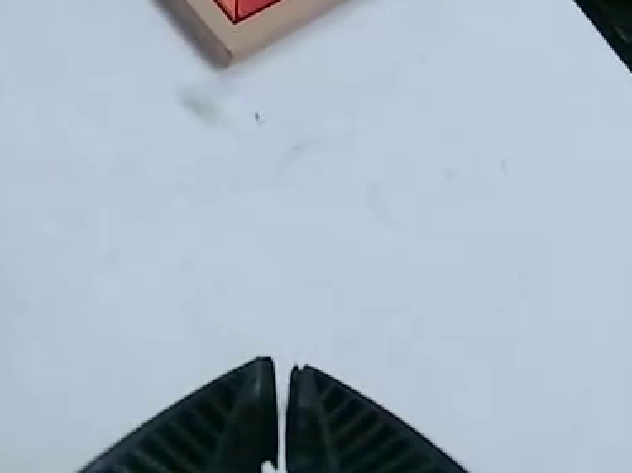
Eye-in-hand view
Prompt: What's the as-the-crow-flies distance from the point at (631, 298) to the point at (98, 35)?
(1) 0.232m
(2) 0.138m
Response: 1

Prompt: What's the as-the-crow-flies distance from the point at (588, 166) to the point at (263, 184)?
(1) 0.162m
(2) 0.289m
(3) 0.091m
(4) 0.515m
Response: 1

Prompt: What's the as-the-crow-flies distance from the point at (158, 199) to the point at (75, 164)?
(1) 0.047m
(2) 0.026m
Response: 2

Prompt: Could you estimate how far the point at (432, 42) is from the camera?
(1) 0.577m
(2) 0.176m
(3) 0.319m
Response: 3

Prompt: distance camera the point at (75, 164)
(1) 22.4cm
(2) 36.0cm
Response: 1

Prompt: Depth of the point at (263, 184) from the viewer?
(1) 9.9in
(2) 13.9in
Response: 1

